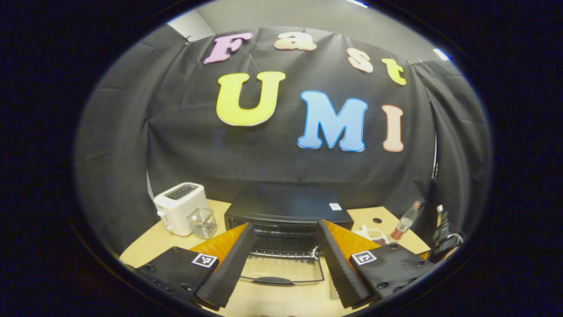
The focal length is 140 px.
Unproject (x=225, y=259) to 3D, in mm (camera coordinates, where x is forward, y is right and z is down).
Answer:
(68, -39, 75)

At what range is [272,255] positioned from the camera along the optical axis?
0.339 meters

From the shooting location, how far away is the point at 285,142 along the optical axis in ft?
2.064

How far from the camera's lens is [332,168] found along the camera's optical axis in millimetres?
652

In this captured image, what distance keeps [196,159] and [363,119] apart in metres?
0.901

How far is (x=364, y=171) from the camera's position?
0.652 m

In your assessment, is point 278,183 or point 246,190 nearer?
point 246,190

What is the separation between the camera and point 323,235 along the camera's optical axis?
114mm

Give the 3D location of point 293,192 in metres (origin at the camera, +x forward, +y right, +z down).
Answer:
(0.478, 0.038, 0.119)

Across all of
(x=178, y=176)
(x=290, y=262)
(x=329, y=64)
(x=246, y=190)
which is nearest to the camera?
(x=290, y=262)

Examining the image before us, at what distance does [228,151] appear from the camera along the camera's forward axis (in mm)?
635

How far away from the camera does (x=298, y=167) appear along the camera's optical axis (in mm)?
654

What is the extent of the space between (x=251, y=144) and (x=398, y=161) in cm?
83.8

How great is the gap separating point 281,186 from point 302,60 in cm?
71.9

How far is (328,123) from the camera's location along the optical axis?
2.004 feet

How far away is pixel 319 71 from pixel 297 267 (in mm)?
934

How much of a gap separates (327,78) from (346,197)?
71.6cm

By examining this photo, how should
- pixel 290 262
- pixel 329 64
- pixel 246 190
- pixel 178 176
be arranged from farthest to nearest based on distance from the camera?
pixel 178 176 → pixel 329 64 → pixel 246 190 → pixel 290 262

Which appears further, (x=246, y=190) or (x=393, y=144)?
(x=393, y=144)

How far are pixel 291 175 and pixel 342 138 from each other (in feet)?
1.047

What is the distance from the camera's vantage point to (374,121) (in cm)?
59.6

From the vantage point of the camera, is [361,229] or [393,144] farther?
[393,144]

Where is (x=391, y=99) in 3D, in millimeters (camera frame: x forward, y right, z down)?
(563, 647, -420)
